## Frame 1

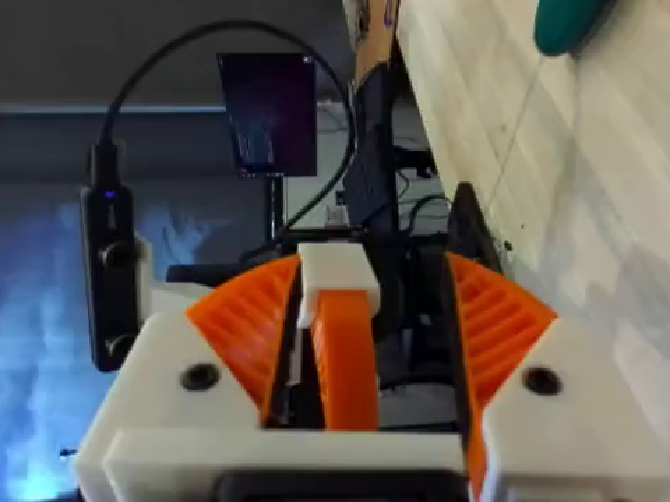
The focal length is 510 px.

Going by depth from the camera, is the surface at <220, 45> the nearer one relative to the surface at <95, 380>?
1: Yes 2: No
2
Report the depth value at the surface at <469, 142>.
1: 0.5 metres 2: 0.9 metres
1
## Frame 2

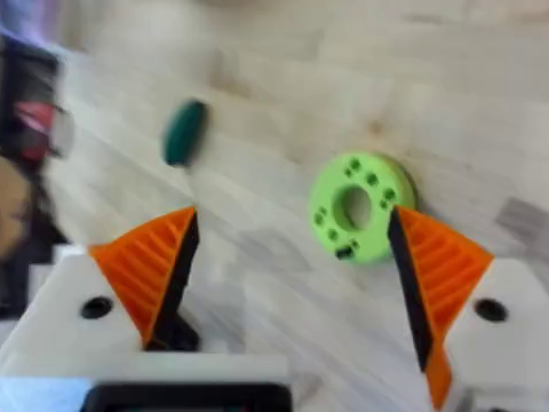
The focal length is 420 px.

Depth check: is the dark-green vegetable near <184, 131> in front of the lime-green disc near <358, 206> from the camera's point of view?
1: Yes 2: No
2
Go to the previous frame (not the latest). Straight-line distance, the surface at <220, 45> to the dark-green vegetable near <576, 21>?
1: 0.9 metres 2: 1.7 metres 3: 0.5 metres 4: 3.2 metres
4
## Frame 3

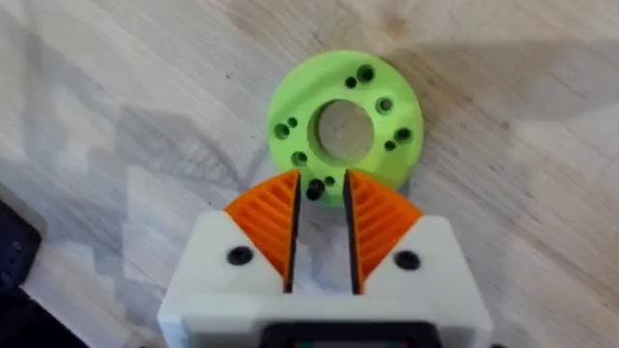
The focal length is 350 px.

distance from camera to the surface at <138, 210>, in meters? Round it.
0.3 metres
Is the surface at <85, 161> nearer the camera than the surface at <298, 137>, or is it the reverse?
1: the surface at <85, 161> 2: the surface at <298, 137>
2
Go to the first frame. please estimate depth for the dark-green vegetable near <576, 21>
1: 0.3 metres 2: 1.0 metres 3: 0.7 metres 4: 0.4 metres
1
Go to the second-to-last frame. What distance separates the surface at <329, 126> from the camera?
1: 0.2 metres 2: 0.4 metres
2
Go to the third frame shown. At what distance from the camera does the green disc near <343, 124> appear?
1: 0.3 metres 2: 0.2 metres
2
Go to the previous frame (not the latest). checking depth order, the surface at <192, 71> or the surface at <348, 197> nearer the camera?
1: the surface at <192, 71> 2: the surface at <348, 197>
2
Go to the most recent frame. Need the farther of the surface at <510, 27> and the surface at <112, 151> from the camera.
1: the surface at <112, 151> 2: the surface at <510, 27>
1
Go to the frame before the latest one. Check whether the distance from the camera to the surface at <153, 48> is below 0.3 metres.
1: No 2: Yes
1
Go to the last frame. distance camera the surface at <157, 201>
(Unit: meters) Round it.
0.3 metres
